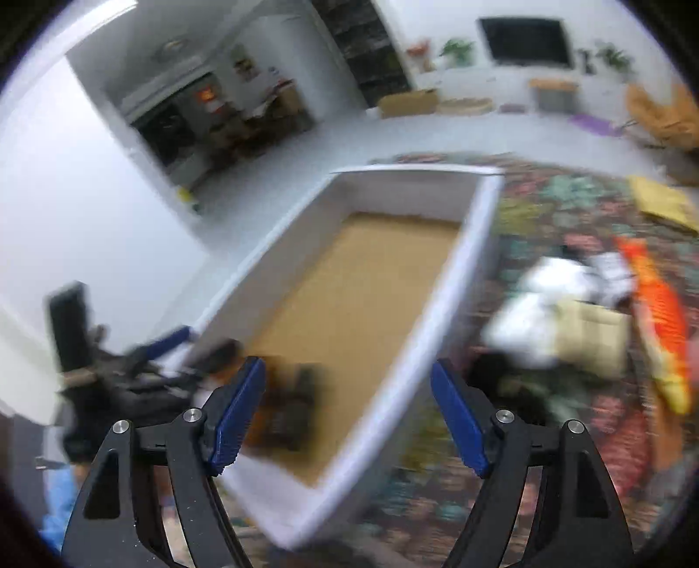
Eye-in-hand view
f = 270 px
Query: Estimate the camera's range to the black roll near (293, 411). Report lengths in inches. A rough figure will do.
Result: 12 inches
Query: Which is farther out, the point at (142, 372) or the point at (473, 125)?
Result: the point at (473, 125)
Query: Next, the distance between the point at (259, 216) and the black roll near (293, 411). Report lengths in inches. A rough figure will do.
Result: 88 inches
Query: Between the point at (334, 400) and the point at (402, 476), which is at greater depth?
Result: the point at (334, 400)
Query: How far back from the lens is the point at (219, 87)? Report lengths in inches. A rough figure will do.
Result: 124 inches
Query: If I'm looking through this camera, how far away is the point at (368, 514)? Report lengths in inches. A rough figure will do.
Result: 8 inches
